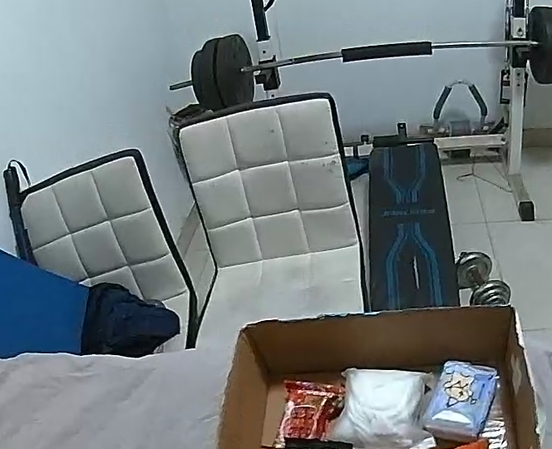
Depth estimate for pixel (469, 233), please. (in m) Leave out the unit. 1.96
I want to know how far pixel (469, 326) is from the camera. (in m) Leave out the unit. 0.59
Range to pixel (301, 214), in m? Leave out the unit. 1.37
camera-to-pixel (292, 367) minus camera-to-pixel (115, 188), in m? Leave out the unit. -0.60
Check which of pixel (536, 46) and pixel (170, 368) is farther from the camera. pixel (536, 46)
